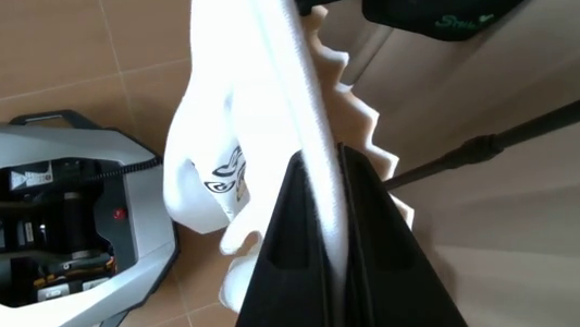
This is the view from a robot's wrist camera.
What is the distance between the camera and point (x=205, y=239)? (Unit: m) Approximately 1.095 m.
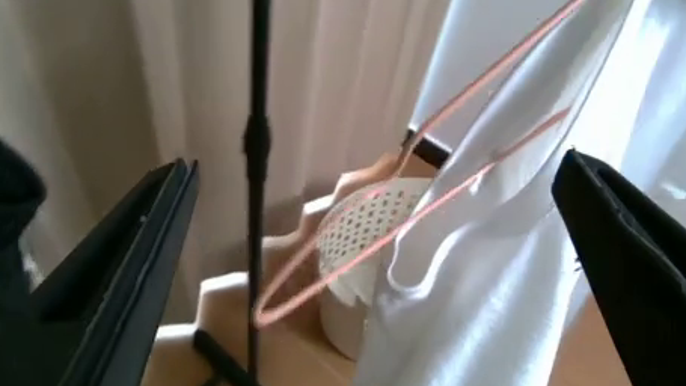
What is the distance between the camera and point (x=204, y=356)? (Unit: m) Approximately 1.177 m.
